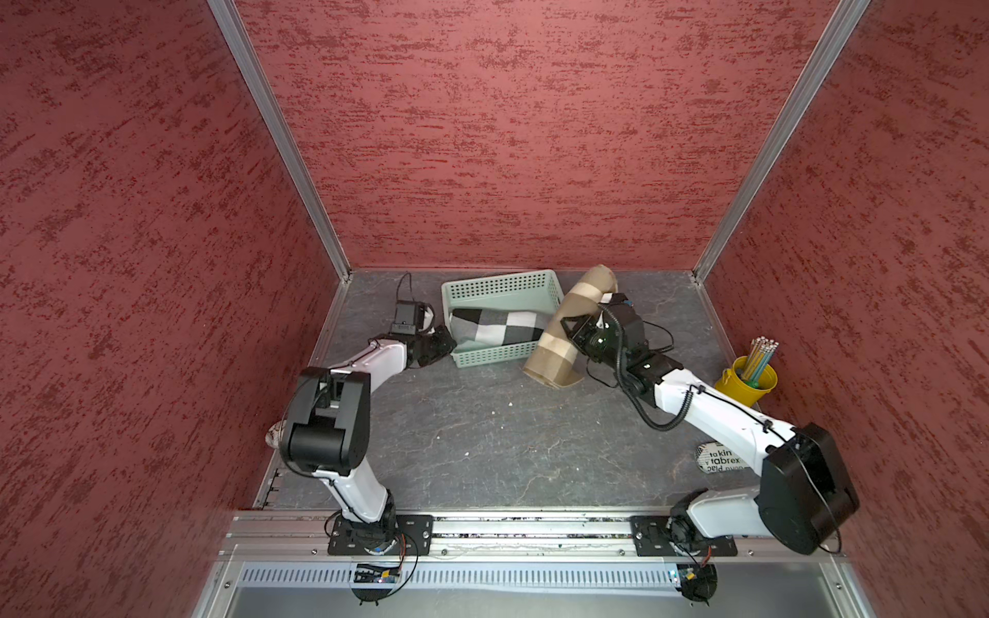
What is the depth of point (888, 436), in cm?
65.9
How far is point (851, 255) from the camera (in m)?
0.732
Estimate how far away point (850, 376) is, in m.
0.732
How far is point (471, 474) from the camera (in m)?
0.836
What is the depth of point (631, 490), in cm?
81.8
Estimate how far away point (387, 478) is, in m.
0.822
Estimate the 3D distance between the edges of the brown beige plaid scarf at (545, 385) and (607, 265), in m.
0.321
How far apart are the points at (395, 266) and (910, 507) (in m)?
1.334
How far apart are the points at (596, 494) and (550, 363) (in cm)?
30.9
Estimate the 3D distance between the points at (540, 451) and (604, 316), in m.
0.399
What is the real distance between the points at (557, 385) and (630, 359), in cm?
18.8
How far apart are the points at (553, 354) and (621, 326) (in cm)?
20.1
